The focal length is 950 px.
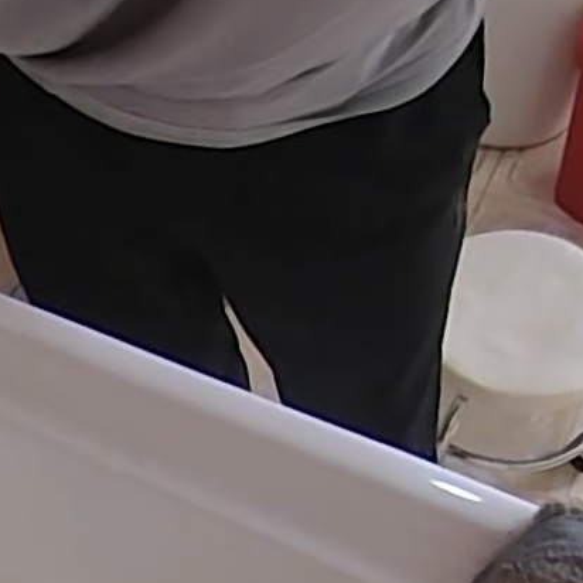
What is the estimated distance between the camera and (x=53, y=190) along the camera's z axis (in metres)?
0.73

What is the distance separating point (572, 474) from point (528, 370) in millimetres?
211

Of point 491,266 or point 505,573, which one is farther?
point 491,266

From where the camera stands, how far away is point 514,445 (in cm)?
143.8

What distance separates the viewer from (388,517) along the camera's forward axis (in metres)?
0.43

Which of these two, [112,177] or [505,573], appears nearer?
[505,573]

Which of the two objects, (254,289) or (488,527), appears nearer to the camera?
(488,527)

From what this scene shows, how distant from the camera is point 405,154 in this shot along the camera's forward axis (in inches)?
24.58

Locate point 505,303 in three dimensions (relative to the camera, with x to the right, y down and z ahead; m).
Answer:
(0.287, 0.018, 1.292)

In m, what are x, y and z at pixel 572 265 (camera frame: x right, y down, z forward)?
(0.372, -0.032, 1.289)

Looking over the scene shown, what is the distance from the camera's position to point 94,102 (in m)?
0.57

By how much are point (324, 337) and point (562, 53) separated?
1.03m

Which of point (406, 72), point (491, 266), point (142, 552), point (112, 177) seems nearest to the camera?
point (142, 552)

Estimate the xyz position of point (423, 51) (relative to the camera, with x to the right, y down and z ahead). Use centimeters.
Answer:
(7.9, -14.2, 59.2)

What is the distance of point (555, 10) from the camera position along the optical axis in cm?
161.1

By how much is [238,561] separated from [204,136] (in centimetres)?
26.6

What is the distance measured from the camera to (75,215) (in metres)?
0.74

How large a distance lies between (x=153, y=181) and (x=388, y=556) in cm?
37.5

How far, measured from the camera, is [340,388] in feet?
2.48

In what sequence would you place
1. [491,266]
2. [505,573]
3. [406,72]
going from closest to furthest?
[505,573]
[406,72]
[491,266]

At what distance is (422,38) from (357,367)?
27.0cm

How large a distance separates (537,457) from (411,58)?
93.6 centimetres

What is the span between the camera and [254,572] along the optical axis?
0.48 m
